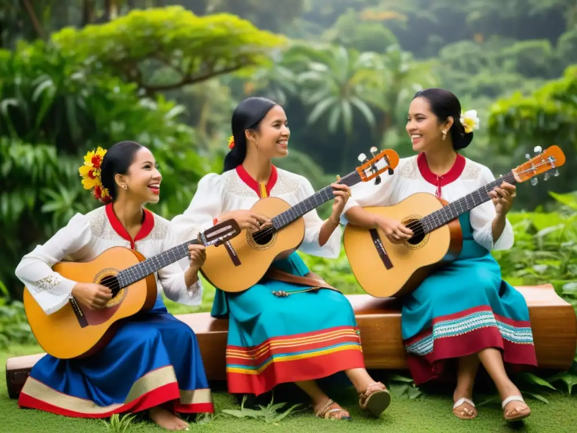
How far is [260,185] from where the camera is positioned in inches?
143

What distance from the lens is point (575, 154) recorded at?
27.4ft

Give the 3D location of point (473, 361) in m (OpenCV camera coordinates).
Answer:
(0.88, 0.69, 3.29)

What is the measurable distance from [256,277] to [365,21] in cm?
804

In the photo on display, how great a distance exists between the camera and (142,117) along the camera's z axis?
759cm

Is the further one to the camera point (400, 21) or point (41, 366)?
point (400, 21)

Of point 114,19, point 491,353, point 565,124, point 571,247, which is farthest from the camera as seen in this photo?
point 114,19

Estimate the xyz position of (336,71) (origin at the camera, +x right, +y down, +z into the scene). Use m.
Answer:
(0.75, -2.26, 10.81)

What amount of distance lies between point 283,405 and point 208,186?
1.16 m

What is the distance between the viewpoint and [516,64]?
394 inches

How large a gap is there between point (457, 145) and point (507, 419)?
146cm

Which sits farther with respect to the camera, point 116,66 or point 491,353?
point 116,66

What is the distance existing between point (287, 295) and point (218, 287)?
13.5 inches

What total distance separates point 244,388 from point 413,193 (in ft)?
4.20

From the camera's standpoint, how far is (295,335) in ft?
10.6

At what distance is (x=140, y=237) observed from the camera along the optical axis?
11.2ft

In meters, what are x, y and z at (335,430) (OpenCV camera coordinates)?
(0.20, 0.92, 2.98)

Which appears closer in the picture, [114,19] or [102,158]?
[102,158]

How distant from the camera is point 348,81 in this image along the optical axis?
10.9 meters

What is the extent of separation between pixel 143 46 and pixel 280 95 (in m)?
2.23

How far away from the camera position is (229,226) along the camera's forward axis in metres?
3.27

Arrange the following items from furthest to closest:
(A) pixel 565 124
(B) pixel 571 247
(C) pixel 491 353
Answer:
(A) pixel 565 124, (B) pixel 571 247, (C) pixel 491 353

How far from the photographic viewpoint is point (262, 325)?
3258 mm
